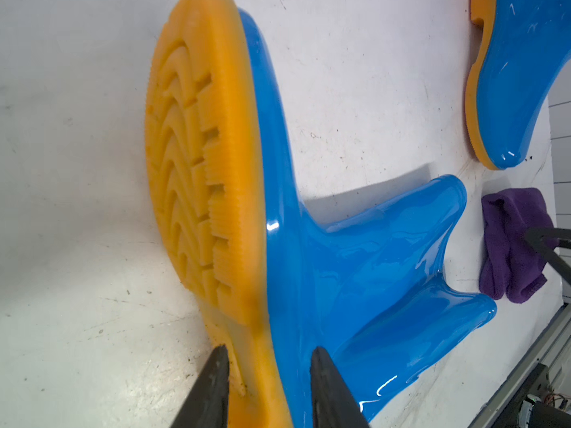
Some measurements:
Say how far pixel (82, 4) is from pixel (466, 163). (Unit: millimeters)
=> 391 mm
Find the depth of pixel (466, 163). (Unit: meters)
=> 0.35 m
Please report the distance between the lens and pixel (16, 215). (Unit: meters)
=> 0.11 m
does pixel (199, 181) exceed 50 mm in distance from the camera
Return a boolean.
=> True
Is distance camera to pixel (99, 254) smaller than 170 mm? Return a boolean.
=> True
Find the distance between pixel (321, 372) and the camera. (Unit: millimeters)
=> 82 mm
